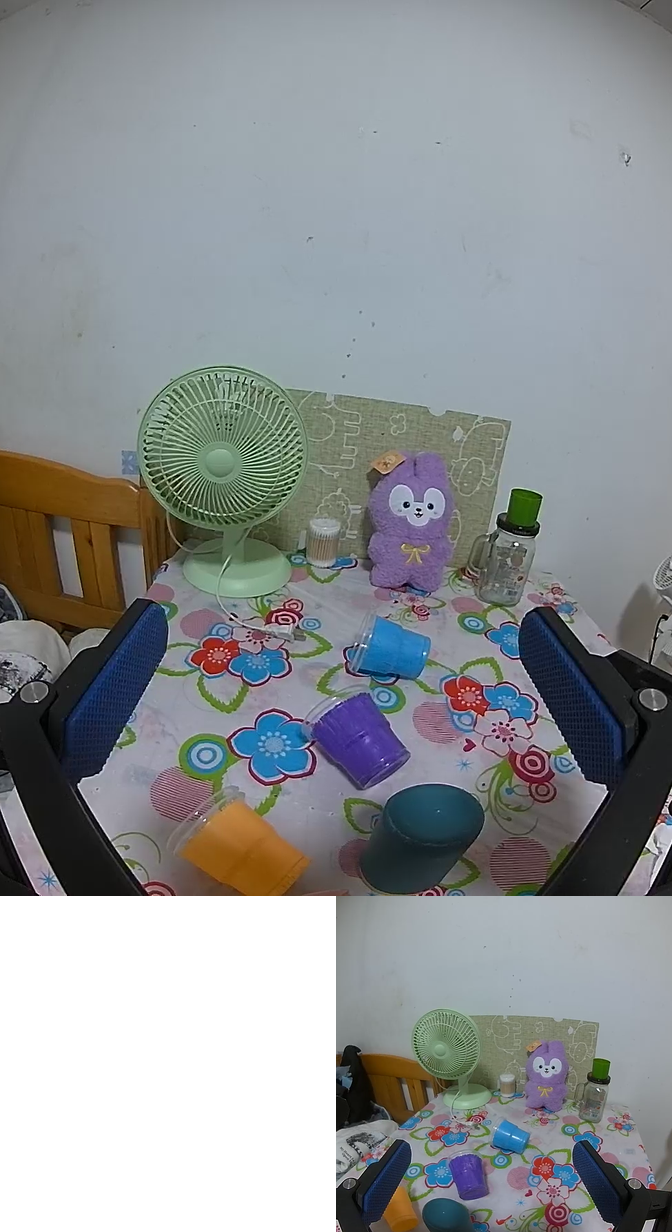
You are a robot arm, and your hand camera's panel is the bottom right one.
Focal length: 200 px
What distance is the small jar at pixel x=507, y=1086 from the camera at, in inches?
27.2in
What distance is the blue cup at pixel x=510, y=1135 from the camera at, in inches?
16.8in
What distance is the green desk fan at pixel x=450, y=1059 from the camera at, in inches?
21.0in
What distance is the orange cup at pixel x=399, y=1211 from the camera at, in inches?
9.5in
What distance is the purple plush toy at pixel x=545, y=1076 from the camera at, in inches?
22.8in
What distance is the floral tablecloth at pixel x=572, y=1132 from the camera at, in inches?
19.6in
